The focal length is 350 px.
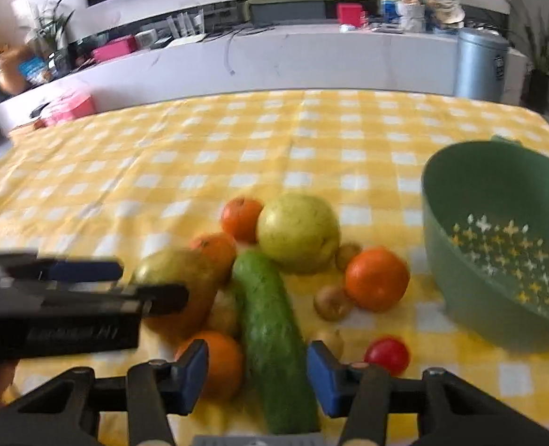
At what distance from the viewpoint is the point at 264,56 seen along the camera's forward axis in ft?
5.318

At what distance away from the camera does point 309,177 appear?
38.7 centimetres

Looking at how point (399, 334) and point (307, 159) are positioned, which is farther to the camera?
point (307, 159)

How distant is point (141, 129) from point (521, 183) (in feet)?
1.808

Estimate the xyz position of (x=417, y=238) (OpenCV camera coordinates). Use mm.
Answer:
(129, 12, 300)

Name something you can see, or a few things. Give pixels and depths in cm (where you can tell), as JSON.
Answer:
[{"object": "orange", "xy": [217, 366]}, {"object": "green colander bowl", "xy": [498, 211], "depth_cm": 29.6}, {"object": "cherry tomato", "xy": [388, 355], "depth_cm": 20.0}, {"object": "cucumber", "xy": [270, 324], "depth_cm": 20.9}]

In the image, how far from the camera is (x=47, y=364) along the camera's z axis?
9.30 inches

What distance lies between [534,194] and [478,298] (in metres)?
0.172

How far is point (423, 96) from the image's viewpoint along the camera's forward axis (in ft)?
1.801

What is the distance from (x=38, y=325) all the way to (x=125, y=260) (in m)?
0.226

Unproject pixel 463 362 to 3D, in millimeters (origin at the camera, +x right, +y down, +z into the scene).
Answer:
(134, 93, 207)

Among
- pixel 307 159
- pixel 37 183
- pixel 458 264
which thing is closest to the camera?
pixel 458 264

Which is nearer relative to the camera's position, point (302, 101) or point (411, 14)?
point (302, 101)

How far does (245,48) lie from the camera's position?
160.5 centimetres

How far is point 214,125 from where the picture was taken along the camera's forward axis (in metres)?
0.524

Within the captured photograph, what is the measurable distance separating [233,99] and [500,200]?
462 mm

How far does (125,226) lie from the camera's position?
356mm

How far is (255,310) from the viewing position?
220 mm
